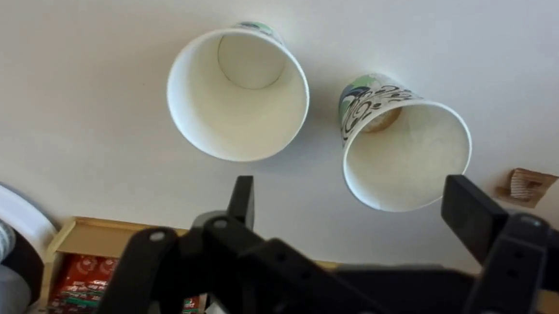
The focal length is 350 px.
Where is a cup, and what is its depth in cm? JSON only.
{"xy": [405, 132], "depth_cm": 31.7}
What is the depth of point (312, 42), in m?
0.32
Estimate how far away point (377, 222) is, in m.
0.42
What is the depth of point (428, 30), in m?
0.31
